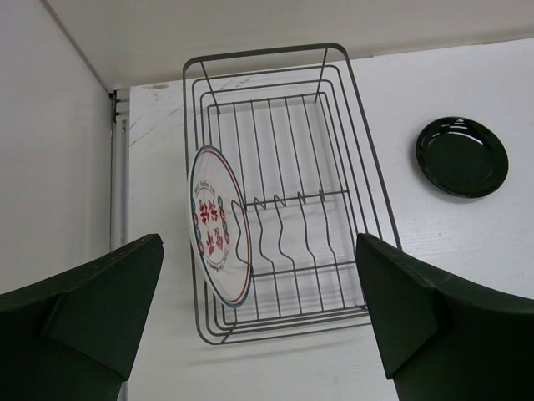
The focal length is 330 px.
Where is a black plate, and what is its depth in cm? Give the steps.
Location: (460, 155)
Edges: (424, 127), (499, 186)
Span in the image = √((499 - 424)² + (186 - 127)²) = 95 px
Physical span ≈ 15.1 cm
Depth = focal length · physical span / span in the image = 330 · 15.1 / 95 = 52.5 cm
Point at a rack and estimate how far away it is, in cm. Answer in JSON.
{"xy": [296, 328], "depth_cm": 46.1}
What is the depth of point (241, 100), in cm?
59.0
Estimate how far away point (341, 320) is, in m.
0.465
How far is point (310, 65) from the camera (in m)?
0.623
